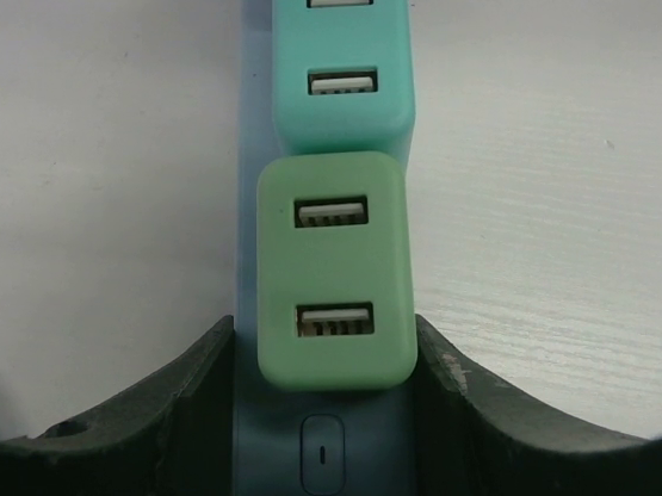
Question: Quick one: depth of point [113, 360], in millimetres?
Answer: Looks like 163 millimetres.

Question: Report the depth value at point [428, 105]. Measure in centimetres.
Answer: It's about 19.0 centimetres away.

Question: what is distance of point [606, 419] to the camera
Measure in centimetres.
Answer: About 15.2 centimetres.

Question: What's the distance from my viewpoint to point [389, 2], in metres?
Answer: I'd estimate 0.097 metres.

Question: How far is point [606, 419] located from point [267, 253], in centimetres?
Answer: Somewhere around 12.5 centimetres.

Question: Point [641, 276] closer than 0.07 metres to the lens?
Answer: no

